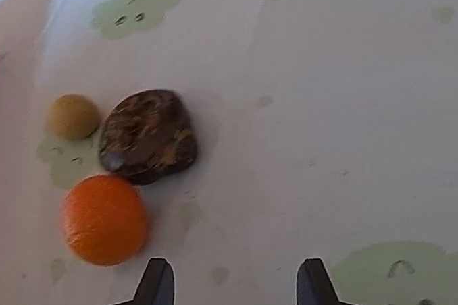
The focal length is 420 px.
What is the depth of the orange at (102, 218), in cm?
17.7
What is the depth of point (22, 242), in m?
0.21
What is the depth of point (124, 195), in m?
0.17
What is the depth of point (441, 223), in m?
0.15
